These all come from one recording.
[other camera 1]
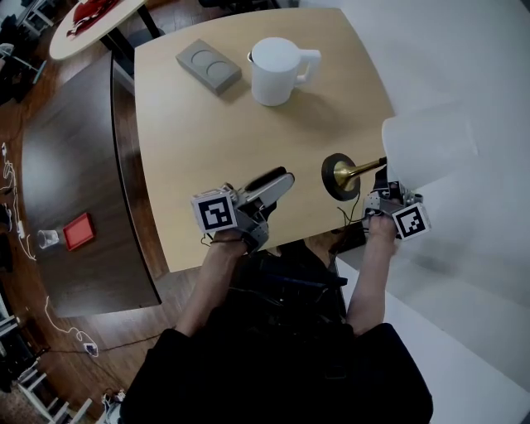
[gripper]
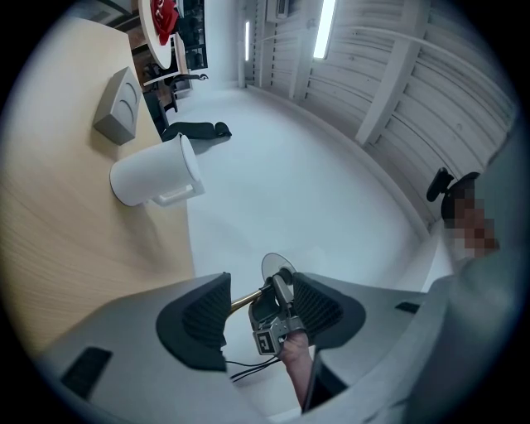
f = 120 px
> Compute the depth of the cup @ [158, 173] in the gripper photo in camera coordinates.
About 27.3 cm.
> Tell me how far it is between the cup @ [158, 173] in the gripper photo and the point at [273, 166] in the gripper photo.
About 96.8 cm.
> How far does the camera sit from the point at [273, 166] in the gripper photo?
About 110.8 cm.
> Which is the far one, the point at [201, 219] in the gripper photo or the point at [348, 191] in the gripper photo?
The point at [348, 191] in the gripper photo.
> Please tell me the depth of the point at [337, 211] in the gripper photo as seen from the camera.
About 88.6 cm.
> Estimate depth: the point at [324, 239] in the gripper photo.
About 75.9 cm.
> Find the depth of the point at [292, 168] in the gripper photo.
About 110.6 cm.
